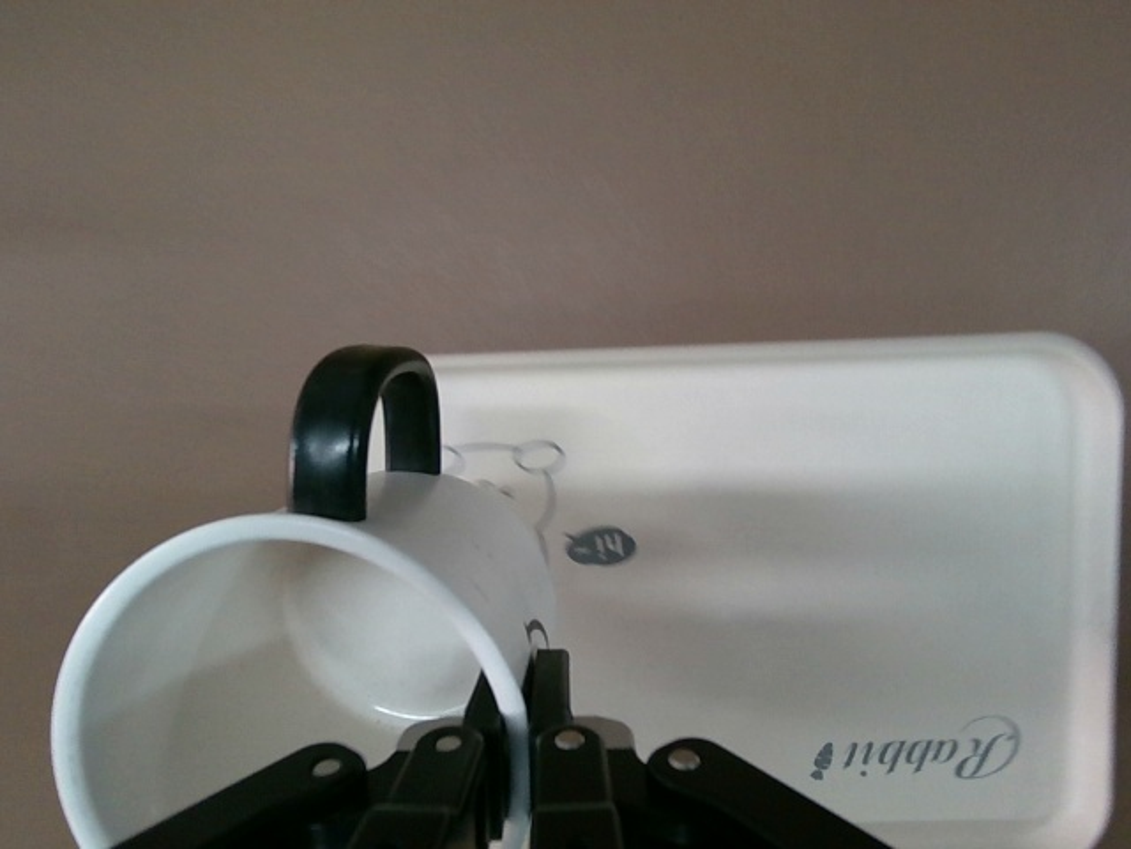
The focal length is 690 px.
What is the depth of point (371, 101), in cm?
27.0
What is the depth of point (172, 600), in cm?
14.3
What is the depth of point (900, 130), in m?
0.268
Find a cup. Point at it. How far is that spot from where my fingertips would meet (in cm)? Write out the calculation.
Where the fingertips would meet: at (528, 691), depth ≈ 16.4 cm
Cup: at (343, 618), depth ≈ 19.1 cm
Forward = object depth - fingertip depth = 19.1 - 16.4 = 2.7 cm
Right of the fingertips ≈ -5.3 cm
Down from the fingertips ≈ -1.0 cm
Straight-line distance = sqrt(forward^2 + right^2 + down^2) = sqrt(2.7^2 + (-5.3)^2 + (-1.0)^2) = 6.0 cm
